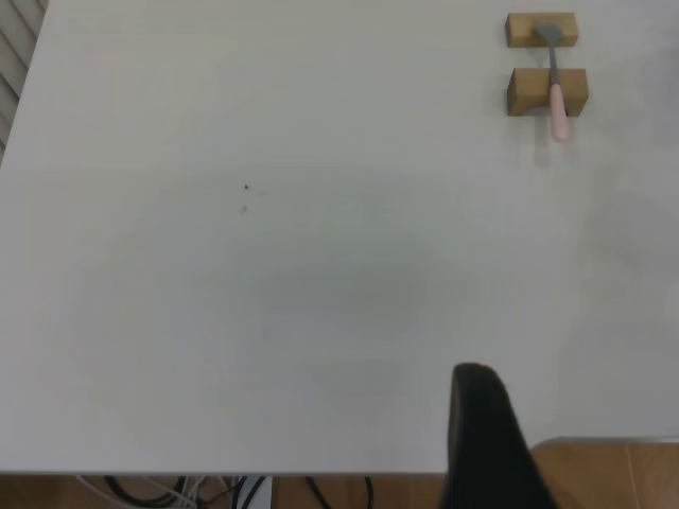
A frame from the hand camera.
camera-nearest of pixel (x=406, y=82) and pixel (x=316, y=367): Pixel (x=316, y=367)
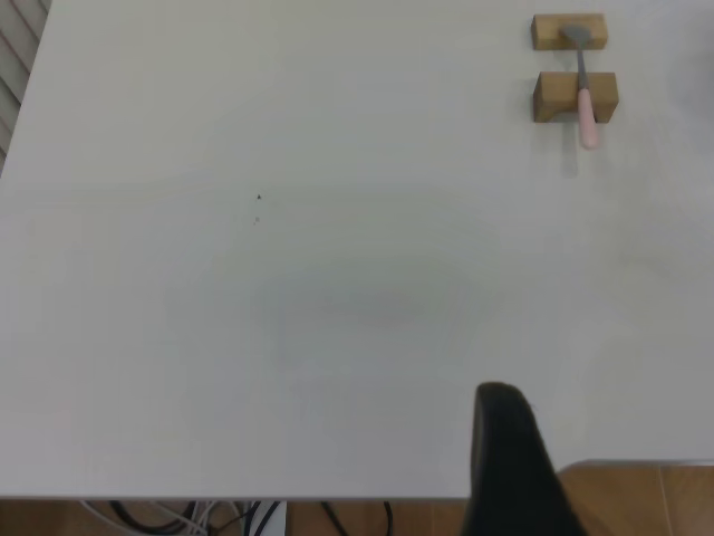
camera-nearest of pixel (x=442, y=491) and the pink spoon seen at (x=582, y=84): Pixel (x=442, y=491)
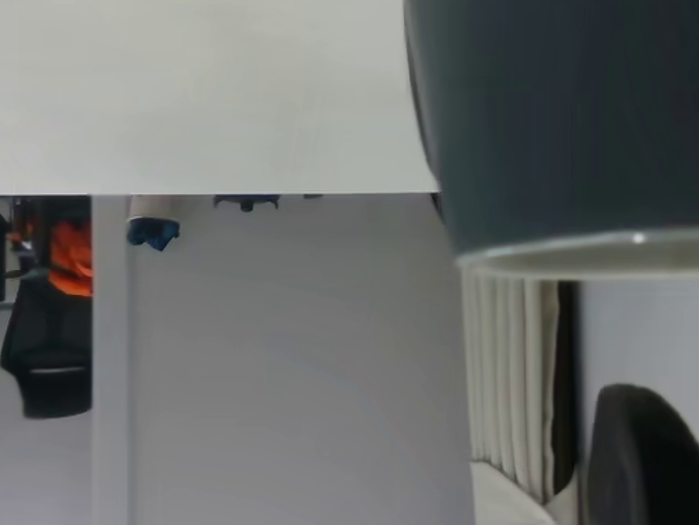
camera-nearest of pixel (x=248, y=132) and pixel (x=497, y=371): Pixel (x=248, y=132)
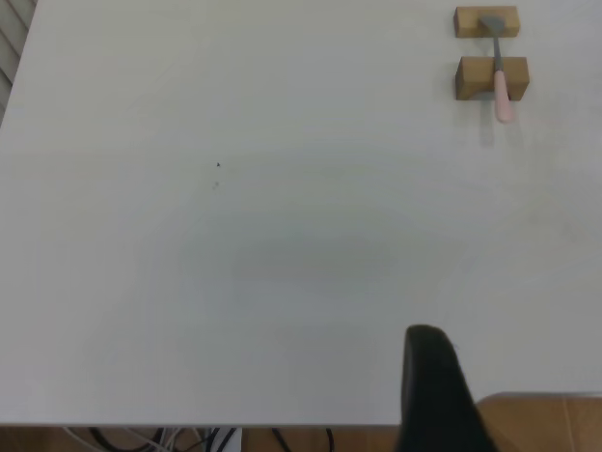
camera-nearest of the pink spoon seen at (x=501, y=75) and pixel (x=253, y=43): The pink spoon seen at (x=501, y=75)
